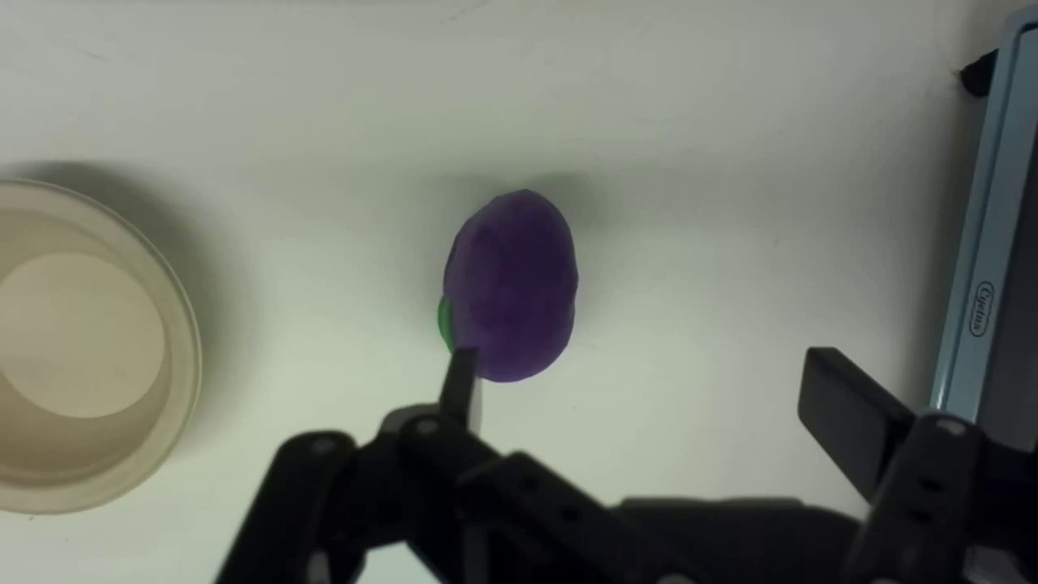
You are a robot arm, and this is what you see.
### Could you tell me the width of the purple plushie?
About 5.9 centimetres

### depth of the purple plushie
About 25.0 centimetres

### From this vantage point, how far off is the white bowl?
About 30.9 centimetres

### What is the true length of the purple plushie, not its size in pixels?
About 8.6 centimetres

